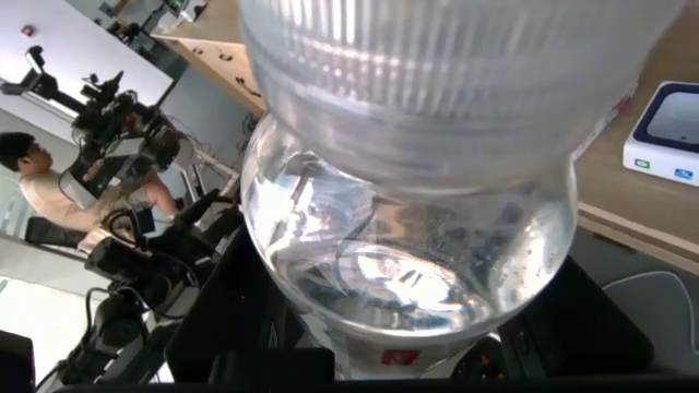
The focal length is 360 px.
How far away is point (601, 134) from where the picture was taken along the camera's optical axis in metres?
0.58

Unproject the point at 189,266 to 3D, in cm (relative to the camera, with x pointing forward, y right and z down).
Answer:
(51.9, -23.2, 10.6)

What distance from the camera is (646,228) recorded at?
1.585 feet

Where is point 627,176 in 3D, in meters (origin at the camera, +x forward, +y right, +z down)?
(0.529, 0.423, -0.029)

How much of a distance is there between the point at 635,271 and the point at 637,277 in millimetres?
19

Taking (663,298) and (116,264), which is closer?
(116,264)

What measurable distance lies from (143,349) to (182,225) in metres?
0.18

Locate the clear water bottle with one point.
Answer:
(410, 218)

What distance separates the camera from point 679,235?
18.11 inches

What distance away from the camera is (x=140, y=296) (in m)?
0.50

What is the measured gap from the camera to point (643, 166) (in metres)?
0.51

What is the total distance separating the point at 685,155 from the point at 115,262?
76.3 cm

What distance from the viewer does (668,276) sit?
92.5 cm

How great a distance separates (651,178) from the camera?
50.8 centimetres

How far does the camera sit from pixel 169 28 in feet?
4.61

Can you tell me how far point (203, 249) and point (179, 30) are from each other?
1.15 m

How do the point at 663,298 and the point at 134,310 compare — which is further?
the point at 663,298

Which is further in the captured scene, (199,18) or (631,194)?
(199,18)
